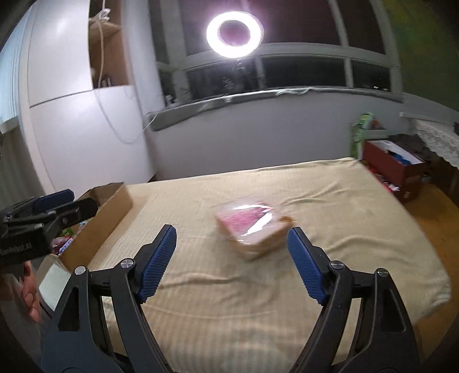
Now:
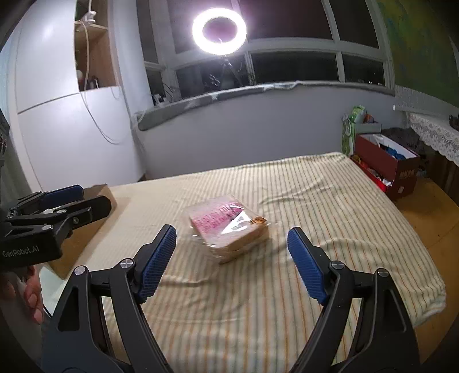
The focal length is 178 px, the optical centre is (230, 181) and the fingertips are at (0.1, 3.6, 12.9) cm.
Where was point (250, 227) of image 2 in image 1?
[278, 225]
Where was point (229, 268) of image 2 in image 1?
[259, 264]
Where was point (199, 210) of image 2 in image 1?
[226, 209]
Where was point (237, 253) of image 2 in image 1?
[267, 249]
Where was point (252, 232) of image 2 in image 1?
[280, 230]
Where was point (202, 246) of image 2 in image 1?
[233, 243]
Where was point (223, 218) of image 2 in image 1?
[251, 217]
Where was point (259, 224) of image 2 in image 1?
[286, 222]
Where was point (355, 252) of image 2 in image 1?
[370, 248]
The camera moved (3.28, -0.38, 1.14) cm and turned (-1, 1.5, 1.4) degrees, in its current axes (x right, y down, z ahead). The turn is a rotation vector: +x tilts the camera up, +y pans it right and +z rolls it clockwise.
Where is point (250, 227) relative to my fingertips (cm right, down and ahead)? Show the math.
Match in image 1: (278, 225)
Lens distortion: too large to triangulate
Estimated depth ≈ 20.5 cm
Right of the camera = (x − centre x) × depth ÷ focal length = (250 − 230) × 20.5 ÷ 178 = 2.3 cm
Down from the camera = (y − centre y) × depth ÷ focal length = (227 − 181) × 20.5 ÷ 178 = 5.3 cm
Offset = (right, down, depth) − fingertips = (2.3, 5.3, 20.5) − (0.1, 3.6, 12.9) = (2.2, 1.7, 7.6) cm
Between the fingers? no
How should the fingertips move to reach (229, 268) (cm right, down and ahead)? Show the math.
Match in image 1: (259, 264)
Lens distortion: too large to triangulate
Estimated depth ≈ 19.1 cm
Right of the camera ≈ -0.1 cm
Down from the camera ≈ 10.2 cm
Offset = (right, down, depth) − fingertips = (-0.1, 10.2, 19.1) − (0.1, 3.6, 12.9) = (-0.2, 6.6, 6.2) cm
Between the fingers? no
